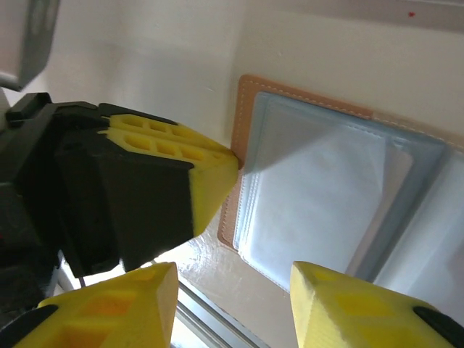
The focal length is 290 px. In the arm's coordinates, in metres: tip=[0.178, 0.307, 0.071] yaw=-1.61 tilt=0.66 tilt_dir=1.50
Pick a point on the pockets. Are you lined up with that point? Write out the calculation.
Pockets: at (319, 196)
Where the gripper would land, going straight down: (297, 215)
Error right in the picture ≈ 0.009 m
Error up in the picture ≈ 0.012 m
Picture right, in the arm's axes = (cos(yaw), sin(yaw)) = (cos(-1.61), sin(-1.61)) = (-0.039, -0.999)
Picture up, in the arm's axes = (-sin(yaw), cos(yaw)) = (0.999, -0.039)
Move = error right × picture right + error up × picture up = 0.009 × (-0.039, -0.999) + 0.012 × (0.999, -0.039) = (0.012, -0.009) m
New position = tip + move = (0.178, 0.307) + (0.012, -0.009) = (0.190, 0.298) m
Length of the move = √(0.012² + (-0.009)²) = 0.015 m
Lined up (within 0.02 m)? 0.015 < 0.02, so yes
